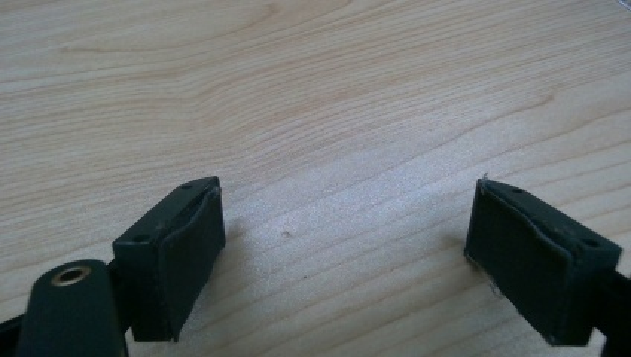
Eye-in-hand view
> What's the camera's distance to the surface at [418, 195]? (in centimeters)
11.5 centimeters
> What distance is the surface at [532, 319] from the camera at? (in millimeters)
69 millimeters
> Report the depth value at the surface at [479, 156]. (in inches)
4.8 inches
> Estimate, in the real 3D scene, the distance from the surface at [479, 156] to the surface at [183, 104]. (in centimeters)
11.9 centimeters
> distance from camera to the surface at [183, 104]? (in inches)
5.2 inches
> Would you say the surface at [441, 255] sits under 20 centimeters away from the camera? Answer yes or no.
yes
